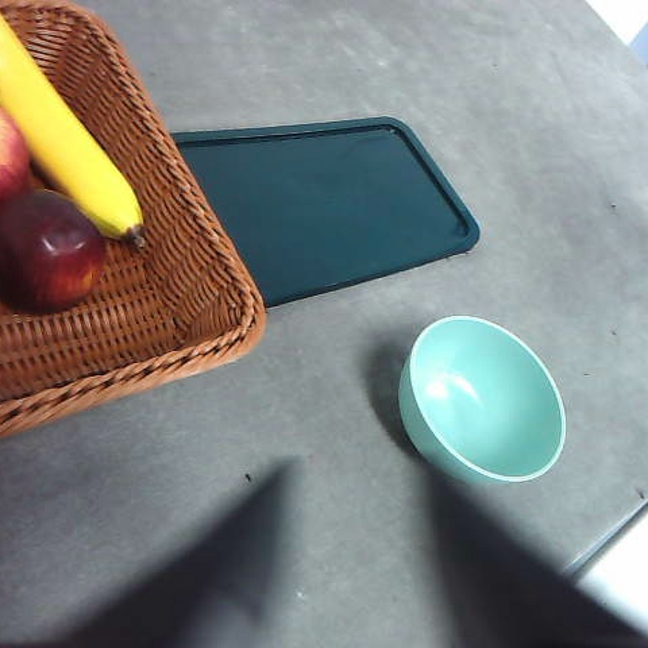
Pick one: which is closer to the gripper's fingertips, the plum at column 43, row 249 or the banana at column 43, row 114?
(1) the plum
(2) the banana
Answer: 1
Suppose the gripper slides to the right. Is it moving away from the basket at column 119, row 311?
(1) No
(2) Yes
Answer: 2
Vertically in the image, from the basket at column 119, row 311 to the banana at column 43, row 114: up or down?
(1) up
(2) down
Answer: 1
